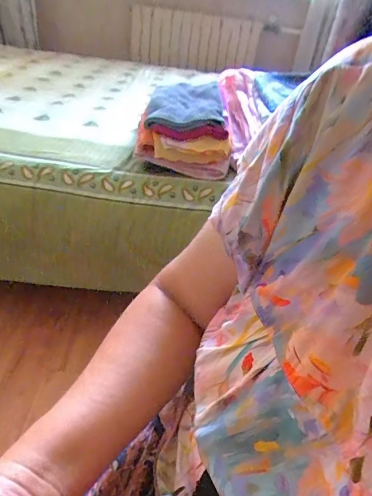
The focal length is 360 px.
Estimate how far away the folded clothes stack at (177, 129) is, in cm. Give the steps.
Edge pixels: (190, 79), (190, 177)
Physical size: about 25.5 cm
Size in pixels = 177 - 79 = 98 px
Depth = focal length * physical size / size in pixels = 360 * 25.5 / 98 = 93.7 cm
